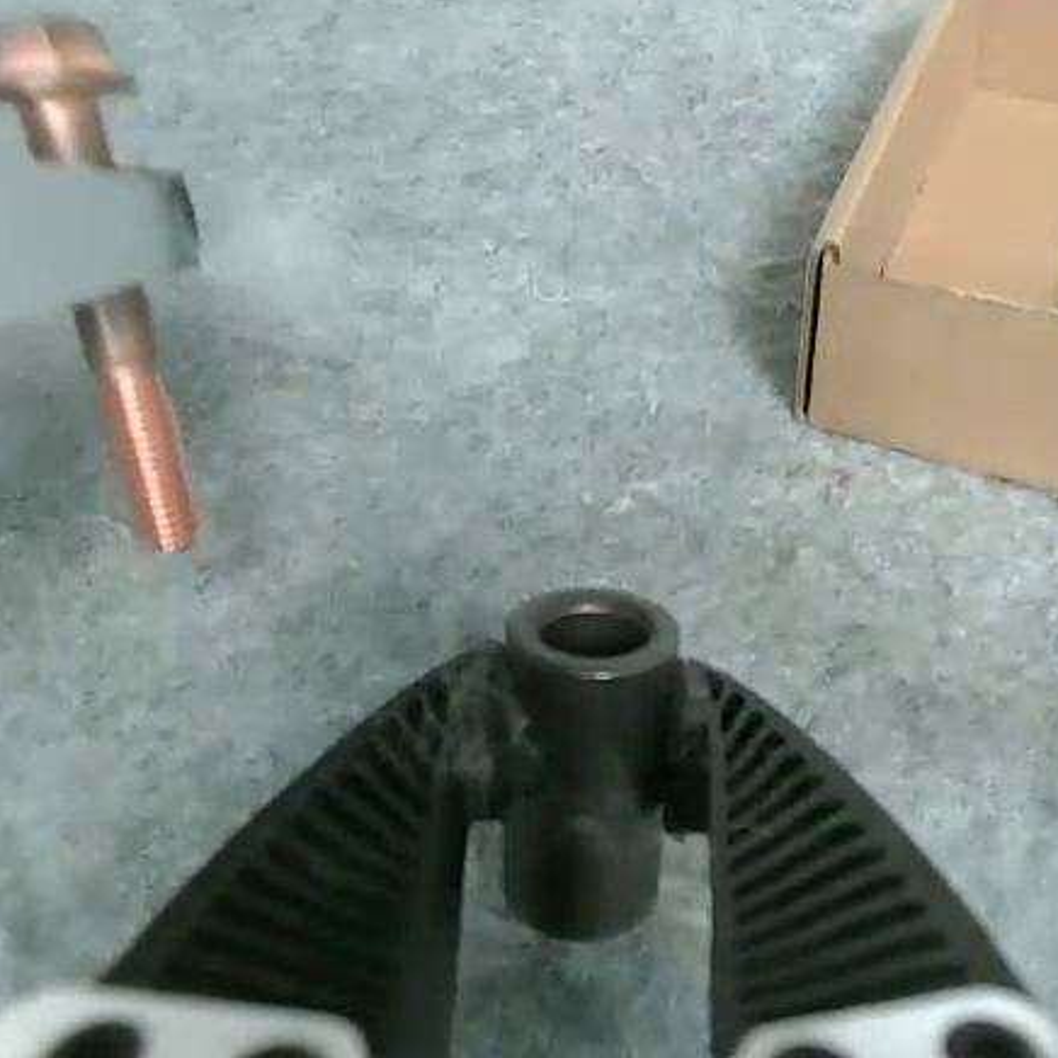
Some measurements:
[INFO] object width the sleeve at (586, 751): 1.6 cm.
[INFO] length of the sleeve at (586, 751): 3.8 cm.
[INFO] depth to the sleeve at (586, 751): 10.9 cm.
